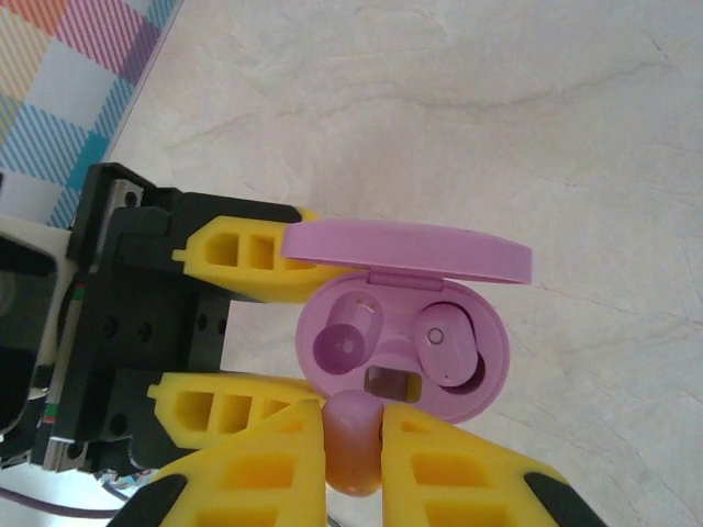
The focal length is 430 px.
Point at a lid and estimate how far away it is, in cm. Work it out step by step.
Pixel: (413, 249)
Endpoints: (284, 236), (530, 261)
Apparent span = √((530 - 284)² + (261 - 236)²) = 247 px
Real span ≈ 5.4 cm
Distance = focal length × real span / apparent span = 430 × 5.4 / 247 = 9.4 cm
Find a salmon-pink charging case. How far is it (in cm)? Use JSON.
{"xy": [397, 332], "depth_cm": 11.9}
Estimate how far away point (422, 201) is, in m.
0.370
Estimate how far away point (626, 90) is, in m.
0.316
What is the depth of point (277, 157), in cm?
44.2
